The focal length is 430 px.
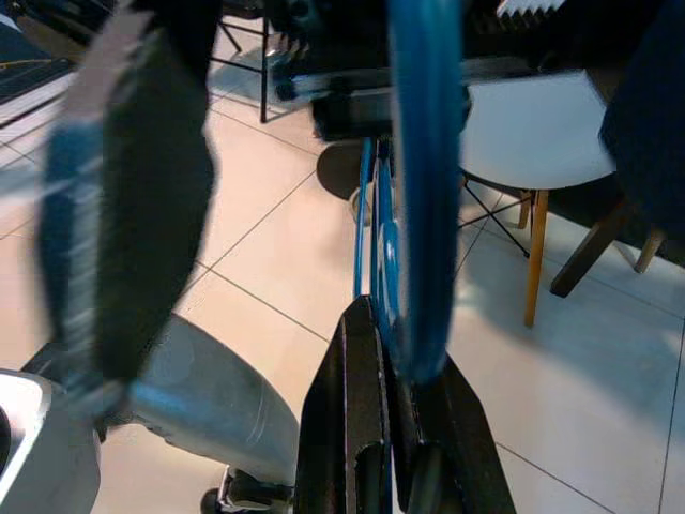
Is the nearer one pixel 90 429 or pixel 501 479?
pixel 501 479

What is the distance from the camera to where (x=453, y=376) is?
0.250 ft

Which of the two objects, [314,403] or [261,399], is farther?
[261,399]

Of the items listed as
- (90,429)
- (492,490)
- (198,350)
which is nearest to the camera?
(492,490)

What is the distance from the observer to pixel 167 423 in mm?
373

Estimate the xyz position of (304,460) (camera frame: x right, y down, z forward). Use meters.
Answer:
(-0.005, 0.032, 0.067)

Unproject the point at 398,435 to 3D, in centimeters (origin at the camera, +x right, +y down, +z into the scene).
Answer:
(1.0, 3.0, 7.0)

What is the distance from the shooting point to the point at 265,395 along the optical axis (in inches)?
17.93

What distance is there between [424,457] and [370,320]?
3.0 cm

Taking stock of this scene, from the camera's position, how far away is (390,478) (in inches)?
2.54

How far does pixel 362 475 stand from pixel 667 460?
1084 millimetres

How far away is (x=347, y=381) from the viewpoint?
2.97 inches

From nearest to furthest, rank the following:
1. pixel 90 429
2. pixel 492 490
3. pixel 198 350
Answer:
1. pixel 492 490
2. pixel 90 429
3. pixel 198 350

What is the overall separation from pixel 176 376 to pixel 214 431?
7.6 centimetres

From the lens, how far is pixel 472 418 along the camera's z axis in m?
0.071

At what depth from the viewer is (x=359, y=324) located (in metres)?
0.087

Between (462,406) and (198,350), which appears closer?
(462,406)

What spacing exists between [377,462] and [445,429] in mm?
12

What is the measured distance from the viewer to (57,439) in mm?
262

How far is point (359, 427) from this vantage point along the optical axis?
0.069m

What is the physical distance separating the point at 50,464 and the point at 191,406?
0.414 feet

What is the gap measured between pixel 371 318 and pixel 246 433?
394mm

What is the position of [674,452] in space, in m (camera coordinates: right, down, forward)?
(0.671, 0.399, 0.856)
